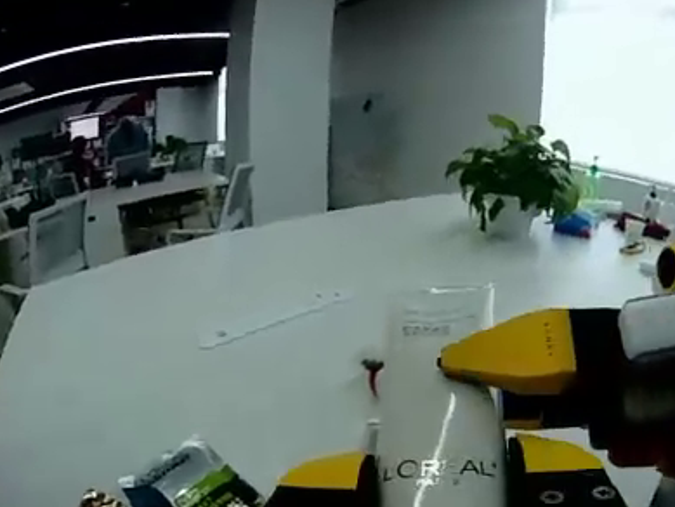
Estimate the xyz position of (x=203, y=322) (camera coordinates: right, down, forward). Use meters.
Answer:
(-0.241, 0.115, 0.613)

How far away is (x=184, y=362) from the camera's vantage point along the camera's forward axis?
0.50 m

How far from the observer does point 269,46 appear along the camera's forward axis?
2.68m

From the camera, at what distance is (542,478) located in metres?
0.07

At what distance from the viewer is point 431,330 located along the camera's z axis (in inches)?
5.35

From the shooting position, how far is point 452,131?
2.82 meters

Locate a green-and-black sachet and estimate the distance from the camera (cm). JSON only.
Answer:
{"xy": [196, 497], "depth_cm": 28.0}

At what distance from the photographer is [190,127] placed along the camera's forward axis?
579.2cm

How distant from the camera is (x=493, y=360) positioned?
10.9cm

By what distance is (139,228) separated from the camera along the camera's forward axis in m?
3.36

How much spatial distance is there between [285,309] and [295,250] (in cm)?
32.0

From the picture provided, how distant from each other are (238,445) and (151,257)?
2.492 feet

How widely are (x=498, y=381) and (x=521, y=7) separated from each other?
2.98 meters

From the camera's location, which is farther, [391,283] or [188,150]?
[188,150]

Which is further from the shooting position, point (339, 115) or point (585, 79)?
point (339, 115)

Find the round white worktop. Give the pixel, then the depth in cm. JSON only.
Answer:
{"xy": [170, 353], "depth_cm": 52.6}

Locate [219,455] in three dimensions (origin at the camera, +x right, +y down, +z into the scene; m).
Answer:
(-0.138, 0.209, 0.338)

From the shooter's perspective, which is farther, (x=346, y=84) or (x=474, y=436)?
(x=346, y=84)

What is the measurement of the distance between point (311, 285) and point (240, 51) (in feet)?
9.46
